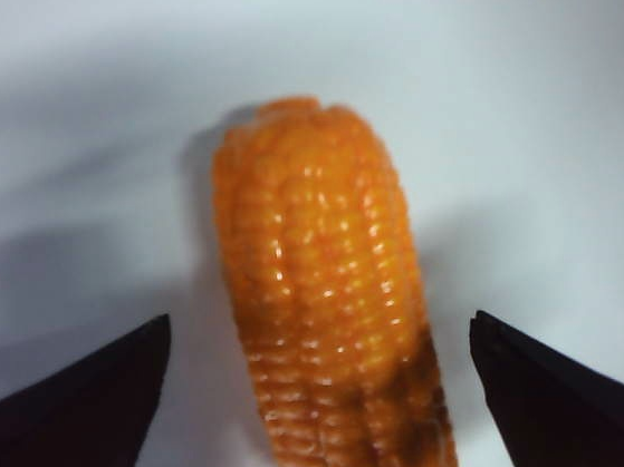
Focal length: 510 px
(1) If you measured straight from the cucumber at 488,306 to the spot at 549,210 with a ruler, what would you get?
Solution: I can't spot any cucumber.
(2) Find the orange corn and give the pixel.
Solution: 324,329
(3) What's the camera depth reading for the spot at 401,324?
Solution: 12.3 cm or so.
